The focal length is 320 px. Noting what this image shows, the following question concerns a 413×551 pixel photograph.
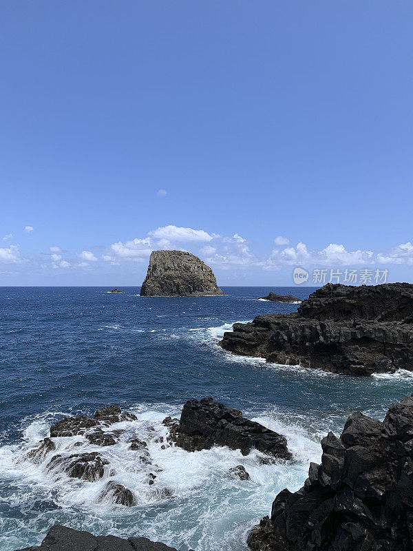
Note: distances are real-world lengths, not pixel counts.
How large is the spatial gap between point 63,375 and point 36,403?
7960mm

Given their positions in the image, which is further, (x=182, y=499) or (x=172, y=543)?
(x=182, y=499)

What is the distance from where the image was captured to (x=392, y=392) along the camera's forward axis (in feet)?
102

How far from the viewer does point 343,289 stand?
54469 millimetres

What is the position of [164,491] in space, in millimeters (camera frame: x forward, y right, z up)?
(16469, -2152, -10971)

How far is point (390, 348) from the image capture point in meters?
39.5

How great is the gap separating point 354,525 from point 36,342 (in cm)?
5512

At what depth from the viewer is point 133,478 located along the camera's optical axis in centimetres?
1745

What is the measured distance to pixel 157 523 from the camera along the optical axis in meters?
14.3

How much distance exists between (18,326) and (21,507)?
6425cm

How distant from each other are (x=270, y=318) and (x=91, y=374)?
92.0 feet

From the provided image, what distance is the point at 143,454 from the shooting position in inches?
778

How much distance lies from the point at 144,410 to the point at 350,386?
21.0 meters

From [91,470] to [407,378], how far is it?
33.5 m

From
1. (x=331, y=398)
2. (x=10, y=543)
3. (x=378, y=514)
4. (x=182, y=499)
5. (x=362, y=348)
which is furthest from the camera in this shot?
(x=362, y=348)

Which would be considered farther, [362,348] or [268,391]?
[362,348]

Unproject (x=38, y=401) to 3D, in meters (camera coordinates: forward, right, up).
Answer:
(29.23, -15.19, -11.34)

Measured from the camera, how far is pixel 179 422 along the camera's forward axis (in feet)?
78.7

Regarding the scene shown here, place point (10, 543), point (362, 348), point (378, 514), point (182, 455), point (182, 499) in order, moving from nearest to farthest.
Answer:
point (378, 514), point (10, 543), point (182, 499), point (182, 455), point (362, 348)

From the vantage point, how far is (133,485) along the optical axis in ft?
55.1

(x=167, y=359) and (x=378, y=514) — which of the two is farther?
(x=167, y=359)

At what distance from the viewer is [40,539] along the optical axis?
13406mm

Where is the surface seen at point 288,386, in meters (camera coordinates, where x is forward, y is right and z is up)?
(33.69, 8.55, -11.49)
